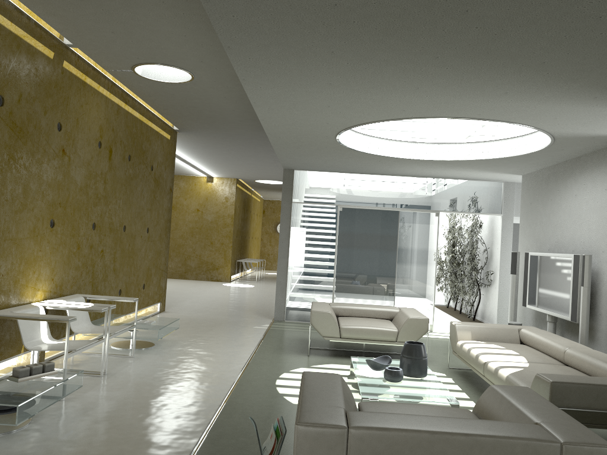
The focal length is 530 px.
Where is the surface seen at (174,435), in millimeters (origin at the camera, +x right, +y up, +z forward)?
(-907, -1466, 3700)

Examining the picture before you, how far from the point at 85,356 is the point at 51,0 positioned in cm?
365

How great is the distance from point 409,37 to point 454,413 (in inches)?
91.2

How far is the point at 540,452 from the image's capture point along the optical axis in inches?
94.7

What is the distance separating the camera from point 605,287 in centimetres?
579

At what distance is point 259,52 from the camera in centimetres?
361

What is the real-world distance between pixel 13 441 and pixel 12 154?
8.09 ft

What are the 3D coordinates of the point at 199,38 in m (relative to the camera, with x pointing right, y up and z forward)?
(-0.99, 1.81, 5.02)

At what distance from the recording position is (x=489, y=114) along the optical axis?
4.86 meters

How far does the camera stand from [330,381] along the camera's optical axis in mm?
3203

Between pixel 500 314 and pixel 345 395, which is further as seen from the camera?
pixel 500 314

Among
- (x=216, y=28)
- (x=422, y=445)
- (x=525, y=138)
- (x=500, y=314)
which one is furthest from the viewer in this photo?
(x=500, y=314)

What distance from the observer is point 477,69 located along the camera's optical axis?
12.1 feet

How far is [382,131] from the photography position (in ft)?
23.2

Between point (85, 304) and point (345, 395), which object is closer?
point (345, 395)

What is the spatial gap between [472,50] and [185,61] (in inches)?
134

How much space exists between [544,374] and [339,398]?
69.8 inches

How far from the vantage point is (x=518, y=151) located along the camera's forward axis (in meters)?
6.70

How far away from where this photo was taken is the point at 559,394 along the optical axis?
358 cm

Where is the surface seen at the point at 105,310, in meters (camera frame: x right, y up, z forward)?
(-1.90, -0.80, 5.06)

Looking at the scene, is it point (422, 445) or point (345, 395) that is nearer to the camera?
point (422, 445)

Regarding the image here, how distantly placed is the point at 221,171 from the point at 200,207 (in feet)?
6.47

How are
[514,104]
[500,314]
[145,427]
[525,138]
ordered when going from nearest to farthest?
[145,427], [514,104], [525,138], [500,314]
